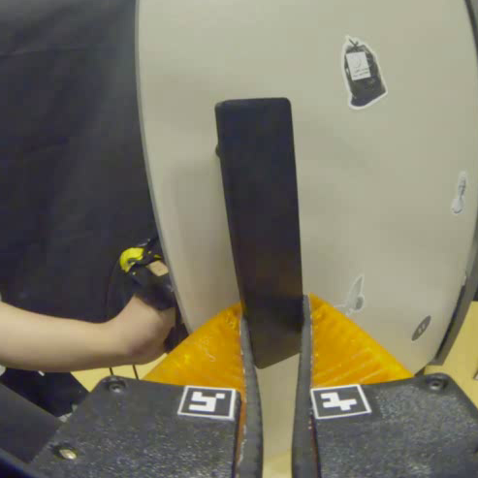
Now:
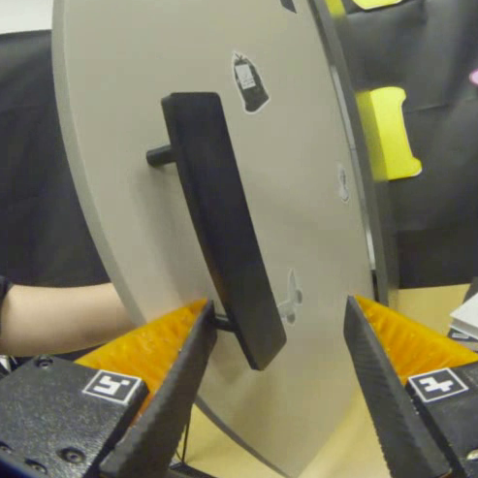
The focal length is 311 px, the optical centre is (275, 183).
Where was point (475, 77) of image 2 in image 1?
out of view
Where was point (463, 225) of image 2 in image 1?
out of view
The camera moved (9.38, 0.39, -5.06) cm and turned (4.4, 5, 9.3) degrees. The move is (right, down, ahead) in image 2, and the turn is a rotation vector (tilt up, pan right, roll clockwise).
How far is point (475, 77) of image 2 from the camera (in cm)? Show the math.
Same point in image 1: out of view, so can't triangulate
Estimated depth ≈ 63.1 cm
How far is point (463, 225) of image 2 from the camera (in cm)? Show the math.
Same point in image 1: out of view, so can't triangulate
Estimated depth ≈ 74.3 cm
